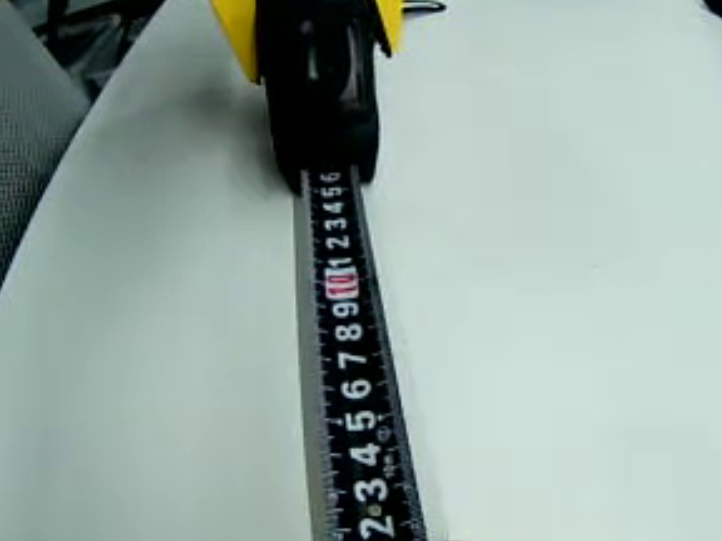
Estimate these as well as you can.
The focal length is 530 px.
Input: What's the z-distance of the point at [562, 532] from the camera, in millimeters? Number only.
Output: 123
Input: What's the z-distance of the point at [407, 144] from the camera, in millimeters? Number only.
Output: 248
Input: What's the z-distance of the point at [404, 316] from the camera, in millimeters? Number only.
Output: 177
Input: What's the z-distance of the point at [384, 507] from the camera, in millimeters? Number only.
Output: 119
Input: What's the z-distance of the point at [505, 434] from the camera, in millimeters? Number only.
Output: 145
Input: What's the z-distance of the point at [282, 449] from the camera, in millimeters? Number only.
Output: 145
